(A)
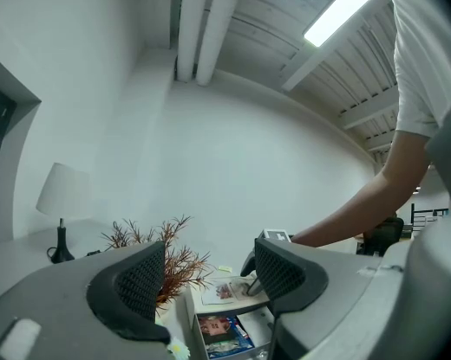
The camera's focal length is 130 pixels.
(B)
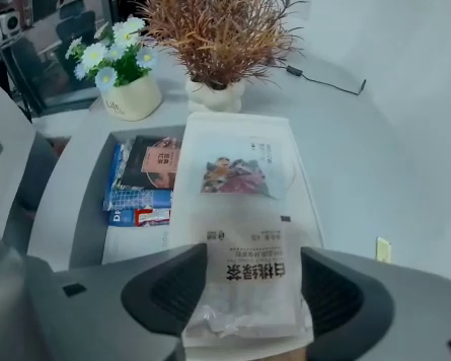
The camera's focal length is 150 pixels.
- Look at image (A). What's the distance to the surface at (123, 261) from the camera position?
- The distance between the lens and the surface at (123, 261) is 0.06 meters.
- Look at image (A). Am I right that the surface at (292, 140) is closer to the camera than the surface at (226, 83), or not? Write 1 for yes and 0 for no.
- 0
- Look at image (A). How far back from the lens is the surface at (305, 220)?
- Seen from the camera, the surface at (305, 220) lies at a depth of 1.53 meters.
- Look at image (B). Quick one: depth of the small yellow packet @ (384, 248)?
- Looking through the camera, the small yellow packet @ (384, 248) is about 0.16 meters away.
